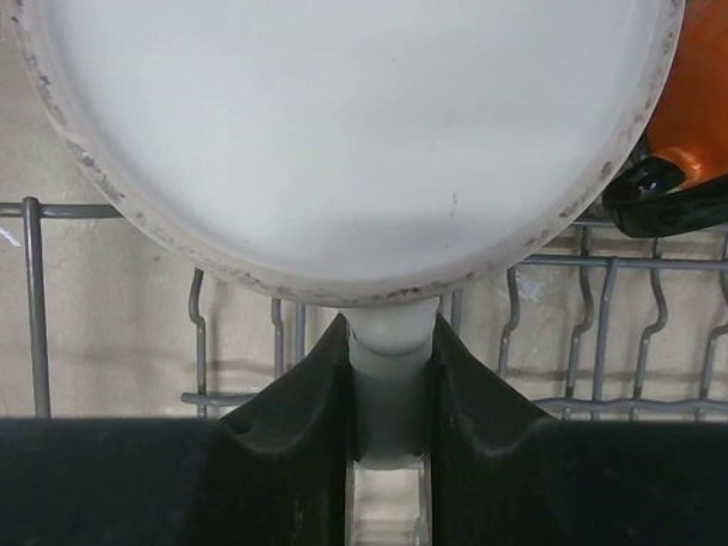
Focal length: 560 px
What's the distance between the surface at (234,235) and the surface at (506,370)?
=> 16.0 cm
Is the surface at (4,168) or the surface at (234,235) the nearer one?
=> The surface at (234,235)
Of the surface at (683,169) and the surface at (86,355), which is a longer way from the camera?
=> The surface at (86,355)
